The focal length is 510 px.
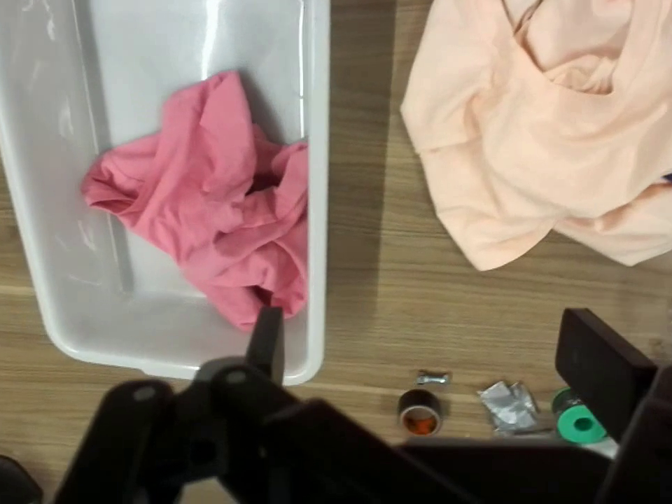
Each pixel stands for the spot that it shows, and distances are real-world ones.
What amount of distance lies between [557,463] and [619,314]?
486 millimetres

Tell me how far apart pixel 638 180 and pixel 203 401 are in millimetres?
425

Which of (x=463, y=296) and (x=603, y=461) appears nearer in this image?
(x=603, y=461)

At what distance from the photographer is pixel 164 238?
0.513m

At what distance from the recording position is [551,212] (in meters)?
0.461

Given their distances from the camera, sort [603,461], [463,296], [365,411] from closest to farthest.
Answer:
[603,461] → [463,296] → [365,411]

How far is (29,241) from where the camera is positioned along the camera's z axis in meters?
0.452

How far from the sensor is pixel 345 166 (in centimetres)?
49.2

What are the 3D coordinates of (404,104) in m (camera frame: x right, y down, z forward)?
(0.059, -0.129, 0.451)

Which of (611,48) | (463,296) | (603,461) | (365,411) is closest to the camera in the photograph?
(603,461)

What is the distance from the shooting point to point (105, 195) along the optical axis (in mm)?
504

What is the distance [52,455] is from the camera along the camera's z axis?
72.9 centimetres

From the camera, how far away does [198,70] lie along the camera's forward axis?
47.3cm

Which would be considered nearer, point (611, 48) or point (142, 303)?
point (611, 48)

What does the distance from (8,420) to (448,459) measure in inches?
31.64

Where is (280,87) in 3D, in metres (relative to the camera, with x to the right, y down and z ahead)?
(-0.051, -0.150, 0.466)

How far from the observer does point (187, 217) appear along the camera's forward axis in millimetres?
491

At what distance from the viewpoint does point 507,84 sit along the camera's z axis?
1.399 feet

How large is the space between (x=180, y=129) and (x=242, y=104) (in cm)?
7.3

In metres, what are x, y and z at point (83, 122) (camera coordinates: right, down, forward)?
(-0.246, -0.126, 0.496)

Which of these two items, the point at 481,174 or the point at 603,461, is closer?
the point at 603,461

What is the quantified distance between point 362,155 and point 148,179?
0.211 meters

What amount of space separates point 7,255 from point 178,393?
0.589m
